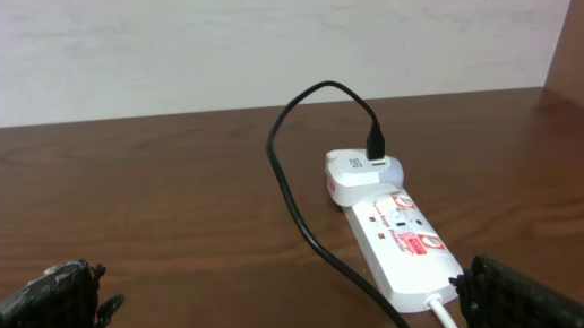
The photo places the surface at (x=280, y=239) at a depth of 34.4 cm.
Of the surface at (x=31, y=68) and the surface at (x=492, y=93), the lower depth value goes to the surface at (x=31, y=68).
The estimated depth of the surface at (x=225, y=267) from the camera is 31.5 cm.
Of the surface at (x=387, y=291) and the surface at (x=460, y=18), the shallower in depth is the surface at (x=387, y=291).
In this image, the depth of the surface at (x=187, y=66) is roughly 56.3 cm.
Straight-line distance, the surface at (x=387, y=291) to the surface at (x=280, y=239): 10.9 cm.
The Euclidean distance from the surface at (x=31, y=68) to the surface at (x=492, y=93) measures 74.5 cm.
